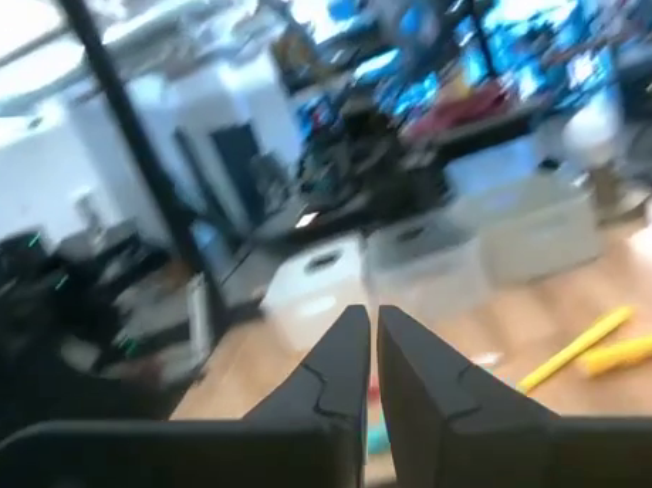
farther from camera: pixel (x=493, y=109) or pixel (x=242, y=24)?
pixel (x=242, y=24)
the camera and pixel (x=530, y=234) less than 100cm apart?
yes
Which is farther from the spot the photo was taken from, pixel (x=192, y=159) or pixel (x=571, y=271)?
pixel (x=192, y=159)
